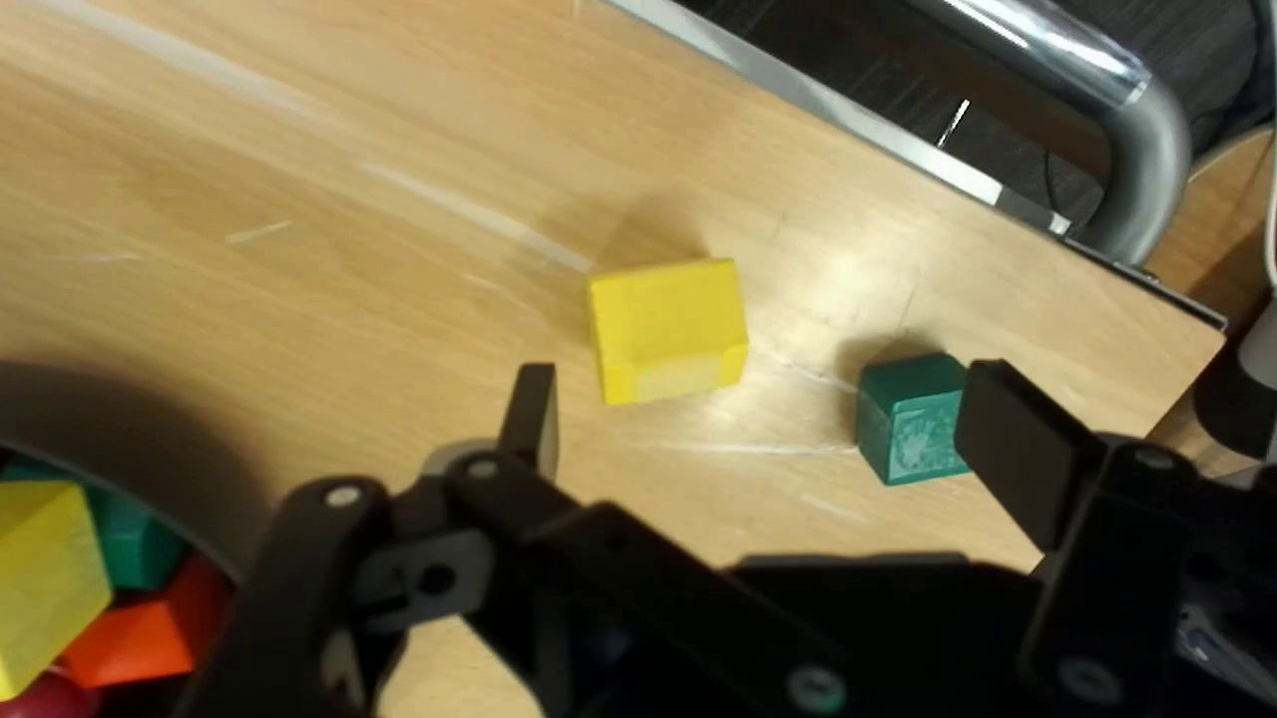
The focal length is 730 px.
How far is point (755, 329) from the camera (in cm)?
23.8
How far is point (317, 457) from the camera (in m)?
0.235
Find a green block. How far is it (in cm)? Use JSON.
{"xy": [911, 419], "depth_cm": 23.3}
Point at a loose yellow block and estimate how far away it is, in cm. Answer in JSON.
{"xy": [668, 329], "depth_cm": 19.4}
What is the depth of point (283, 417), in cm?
22.7
